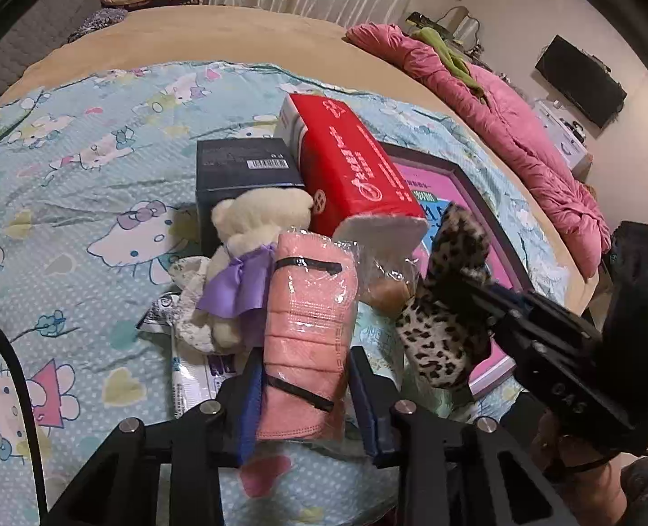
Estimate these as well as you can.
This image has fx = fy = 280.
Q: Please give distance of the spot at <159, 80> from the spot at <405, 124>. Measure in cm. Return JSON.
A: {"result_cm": 46.1}
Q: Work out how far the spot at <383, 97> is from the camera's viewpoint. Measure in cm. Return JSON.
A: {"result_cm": 54.0}
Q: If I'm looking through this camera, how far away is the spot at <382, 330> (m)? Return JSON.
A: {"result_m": 0.163}
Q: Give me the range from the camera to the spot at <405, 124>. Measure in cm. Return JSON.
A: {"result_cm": 49.3}
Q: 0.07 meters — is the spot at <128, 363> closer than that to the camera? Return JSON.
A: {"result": false}
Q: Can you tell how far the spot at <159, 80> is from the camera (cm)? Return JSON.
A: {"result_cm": 31.7}
